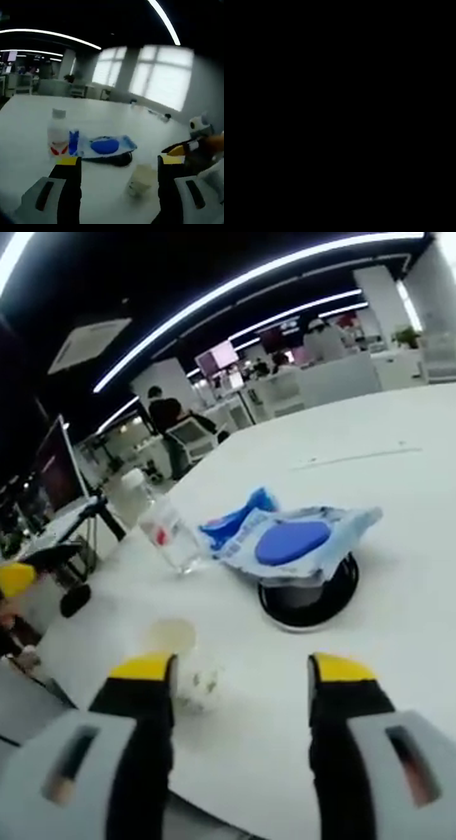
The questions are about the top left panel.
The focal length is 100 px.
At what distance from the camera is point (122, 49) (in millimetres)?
3250

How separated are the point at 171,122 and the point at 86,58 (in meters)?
5.45

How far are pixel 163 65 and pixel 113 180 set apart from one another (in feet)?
9.27

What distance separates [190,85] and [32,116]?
8.912 feet

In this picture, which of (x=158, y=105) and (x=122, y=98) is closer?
(x=158, y=105)

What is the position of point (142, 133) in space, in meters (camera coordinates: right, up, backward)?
(0.208, -0.148, -0.644)

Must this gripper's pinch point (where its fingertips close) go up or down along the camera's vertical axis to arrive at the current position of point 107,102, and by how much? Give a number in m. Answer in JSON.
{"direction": "up", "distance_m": 0.186}

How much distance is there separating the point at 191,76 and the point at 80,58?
19.780 ft

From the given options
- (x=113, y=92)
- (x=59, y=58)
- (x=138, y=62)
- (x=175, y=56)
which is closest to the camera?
(x=175, y=56)

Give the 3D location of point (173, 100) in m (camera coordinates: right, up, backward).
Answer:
(1.501, 0.292, -2.094)

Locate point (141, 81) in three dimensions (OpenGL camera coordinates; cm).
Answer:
(86.9, 91.0, -275.2)

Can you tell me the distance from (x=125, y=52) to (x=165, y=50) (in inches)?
60.72

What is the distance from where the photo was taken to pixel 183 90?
1878mm

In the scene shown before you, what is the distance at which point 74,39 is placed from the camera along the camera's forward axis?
294.9cm

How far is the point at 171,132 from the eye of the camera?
2.797 ft

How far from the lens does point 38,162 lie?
0.679 feet

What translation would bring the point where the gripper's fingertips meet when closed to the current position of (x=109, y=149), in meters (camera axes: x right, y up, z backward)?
(-0.012, -0.079, -0.218)

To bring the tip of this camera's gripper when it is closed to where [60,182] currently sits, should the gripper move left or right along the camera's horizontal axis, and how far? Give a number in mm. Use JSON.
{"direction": "left", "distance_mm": 44}

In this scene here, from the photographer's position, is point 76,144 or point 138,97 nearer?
point 76,144

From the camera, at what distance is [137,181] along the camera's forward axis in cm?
17.6

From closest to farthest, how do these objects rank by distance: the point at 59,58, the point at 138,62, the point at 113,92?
1. the point at 138,62
2. the point at 113,92
3. the point at 59,58

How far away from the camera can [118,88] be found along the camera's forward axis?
11.118 ft

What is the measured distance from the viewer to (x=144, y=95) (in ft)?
8.89

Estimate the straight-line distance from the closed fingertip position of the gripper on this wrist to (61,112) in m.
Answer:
0.14

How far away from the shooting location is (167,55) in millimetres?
2098

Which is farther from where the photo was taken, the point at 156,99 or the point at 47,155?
the point at 156,99

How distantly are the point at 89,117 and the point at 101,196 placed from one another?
0.53 meters
